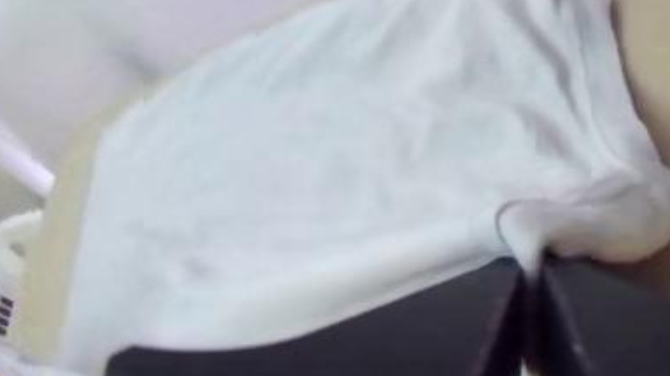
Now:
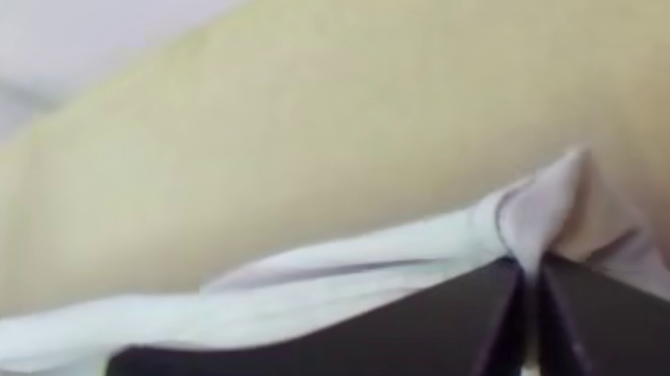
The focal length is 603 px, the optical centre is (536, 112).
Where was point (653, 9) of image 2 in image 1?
out of view
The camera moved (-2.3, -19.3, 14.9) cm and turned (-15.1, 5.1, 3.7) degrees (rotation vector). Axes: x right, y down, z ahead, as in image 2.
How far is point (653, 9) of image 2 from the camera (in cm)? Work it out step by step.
Same point in image 1: out of view, so can't triangulate
Estimated depth ≈ 21.0 cm
